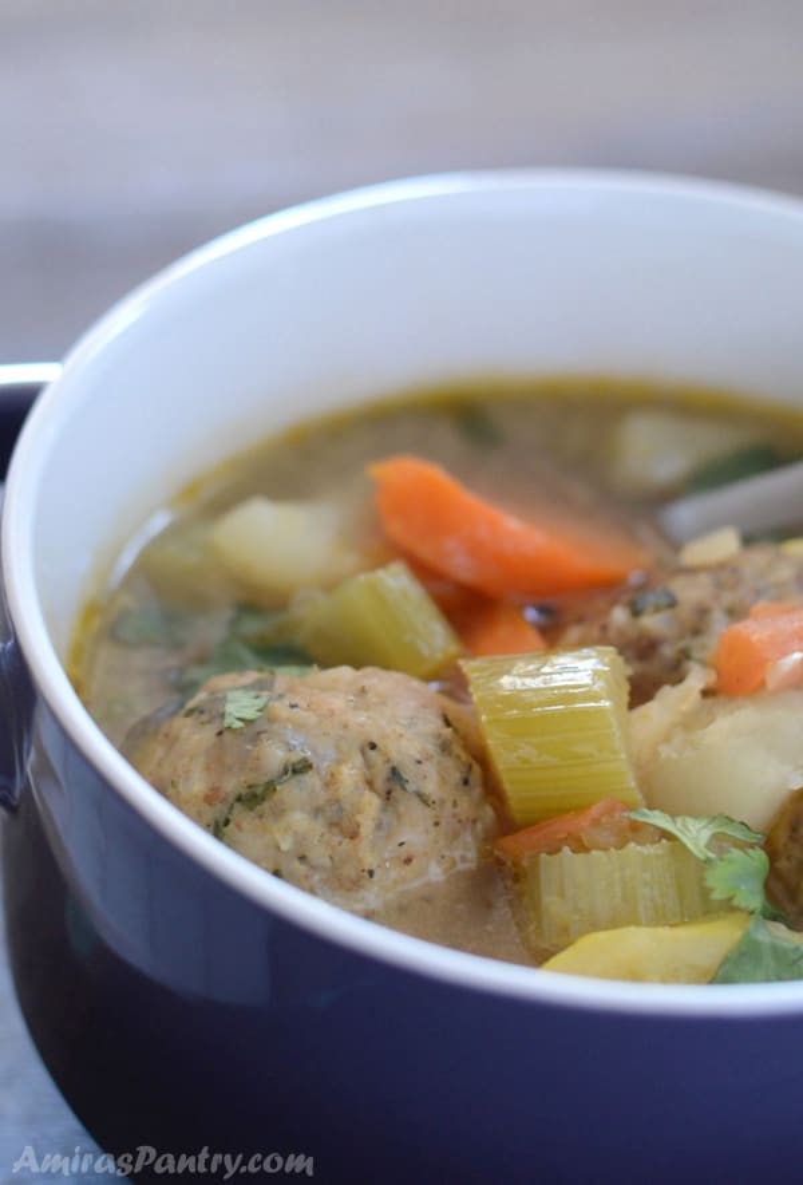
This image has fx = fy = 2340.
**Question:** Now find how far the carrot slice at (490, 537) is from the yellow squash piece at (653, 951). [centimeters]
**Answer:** 9.7 cm

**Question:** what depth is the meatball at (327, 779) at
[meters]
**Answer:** 0.236 m

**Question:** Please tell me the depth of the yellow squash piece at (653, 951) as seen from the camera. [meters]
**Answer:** 0.222 m

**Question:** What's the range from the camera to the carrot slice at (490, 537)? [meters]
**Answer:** 0.309 m

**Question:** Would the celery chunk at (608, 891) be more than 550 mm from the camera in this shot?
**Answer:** no

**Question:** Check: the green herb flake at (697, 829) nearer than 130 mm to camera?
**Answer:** no

